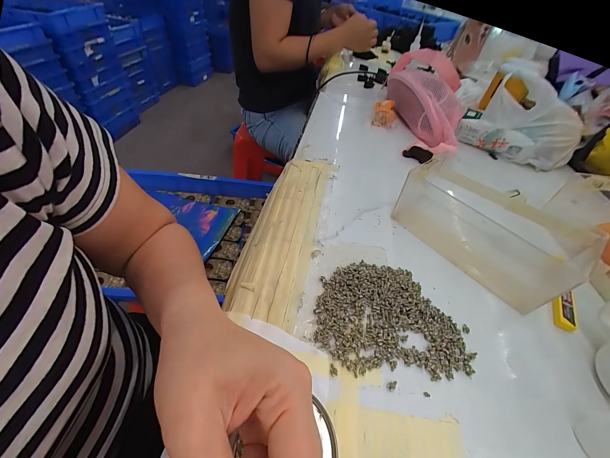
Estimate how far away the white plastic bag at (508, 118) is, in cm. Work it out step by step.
Edge pixels: (490, 96), (571, 157)
Real size ≈ 17.8 cm
Size in the image = √((571 - 490)² + (157 - 96)²) = 101 px
Focal length ≈ 260 px
Depth = focal length × real size / size in the image = 260 × 17.8 / 101 = 45.8 cm
